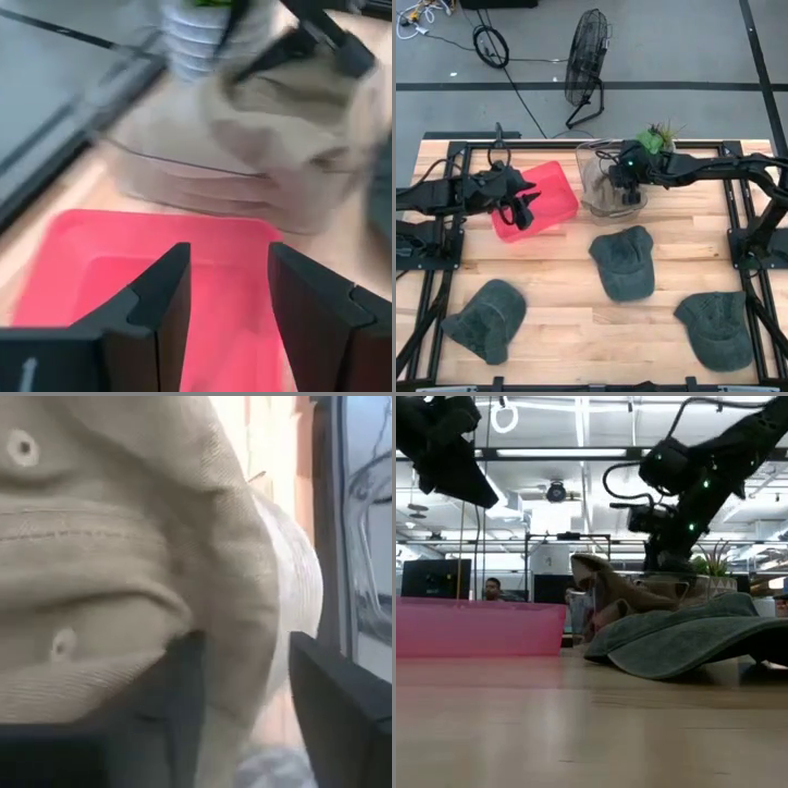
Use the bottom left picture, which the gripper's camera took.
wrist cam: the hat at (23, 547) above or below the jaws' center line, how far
Up 0.030 metres
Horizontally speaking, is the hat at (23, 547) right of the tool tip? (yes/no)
No
